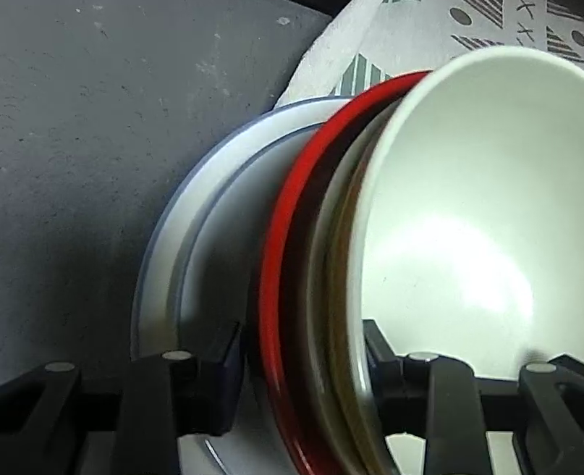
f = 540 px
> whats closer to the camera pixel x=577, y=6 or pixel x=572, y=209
pixel x=572, y=209
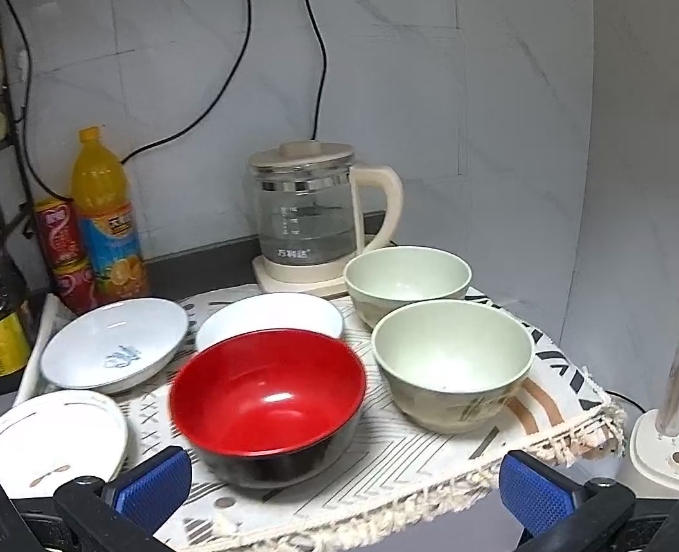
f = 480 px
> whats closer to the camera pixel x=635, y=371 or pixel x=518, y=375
pixel x=518, y=375
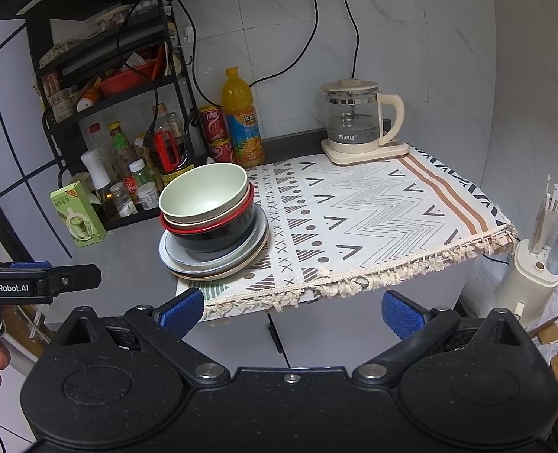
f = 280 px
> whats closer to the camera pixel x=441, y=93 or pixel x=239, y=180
pixel x=239, y=180
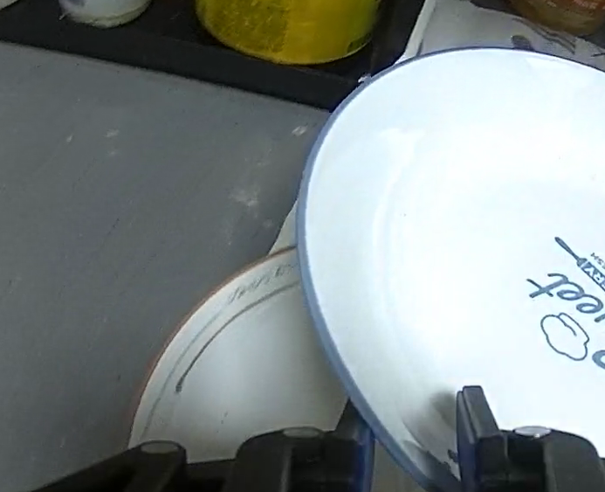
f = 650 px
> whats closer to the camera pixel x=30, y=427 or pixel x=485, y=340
pixel x=485, y=340
